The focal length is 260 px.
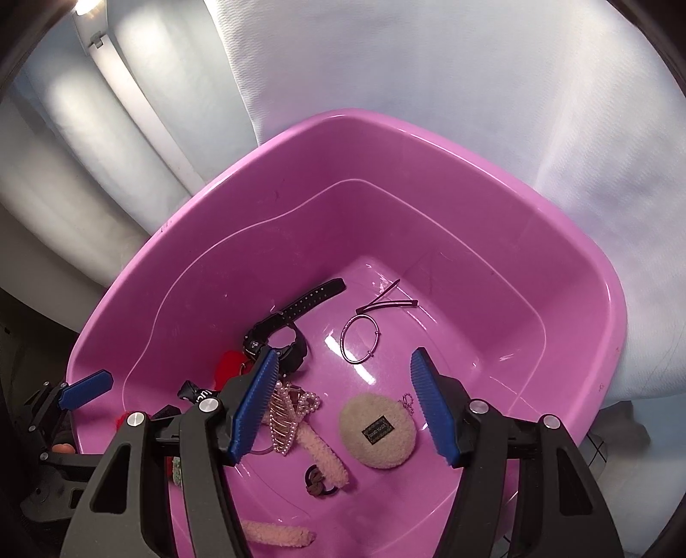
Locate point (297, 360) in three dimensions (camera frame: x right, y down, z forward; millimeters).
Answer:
(-49, 70, 257)

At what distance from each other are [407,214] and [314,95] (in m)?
0.121

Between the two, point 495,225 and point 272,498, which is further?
point 272,498

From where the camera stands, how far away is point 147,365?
198 millimetres

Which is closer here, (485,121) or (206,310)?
(485,121)

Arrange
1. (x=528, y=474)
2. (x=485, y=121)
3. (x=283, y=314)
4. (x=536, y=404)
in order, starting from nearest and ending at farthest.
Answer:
(x=528, y=474), (x=536, y=404), (x=485, y=121), (x=283, y=314)

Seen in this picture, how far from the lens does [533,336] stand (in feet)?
0.484

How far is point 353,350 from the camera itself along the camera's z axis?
28.0 cm

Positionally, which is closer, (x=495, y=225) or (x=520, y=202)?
(x=520, y=202)

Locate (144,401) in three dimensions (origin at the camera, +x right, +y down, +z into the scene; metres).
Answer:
(-0.211, 0.115, 0.199)

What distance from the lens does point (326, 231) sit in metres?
0.257

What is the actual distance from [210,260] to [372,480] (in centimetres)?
25.8

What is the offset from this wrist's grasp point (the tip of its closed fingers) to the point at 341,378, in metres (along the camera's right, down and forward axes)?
(-0.006, 0.056, 0.140)

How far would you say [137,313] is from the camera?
6.57 inches

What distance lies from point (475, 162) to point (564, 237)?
0.210ft

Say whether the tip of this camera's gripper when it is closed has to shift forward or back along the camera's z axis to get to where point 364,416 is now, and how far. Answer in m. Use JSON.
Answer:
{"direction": "forward", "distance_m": 0.089}

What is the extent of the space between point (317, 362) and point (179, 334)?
14.8 centimetres

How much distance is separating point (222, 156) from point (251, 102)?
0.797 ft

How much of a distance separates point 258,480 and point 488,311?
0.297 meters

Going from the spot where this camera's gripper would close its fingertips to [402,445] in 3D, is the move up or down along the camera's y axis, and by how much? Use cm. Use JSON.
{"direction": "down", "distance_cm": 10.1}

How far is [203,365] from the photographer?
0.847ft

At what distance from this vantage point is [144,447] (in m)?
0.050

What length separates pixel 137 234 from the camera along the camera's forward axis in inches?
14.43

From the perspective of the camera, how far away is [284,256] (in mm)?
245

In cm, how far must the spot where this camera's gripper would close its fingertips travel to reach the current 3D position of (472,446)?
7.9

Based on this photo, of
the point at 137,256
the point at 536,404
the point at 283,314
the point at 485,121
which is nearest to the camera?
the point at 536,404

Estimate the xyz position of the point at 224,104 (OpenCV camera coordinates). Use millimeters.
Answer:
(-174, -268, 277)
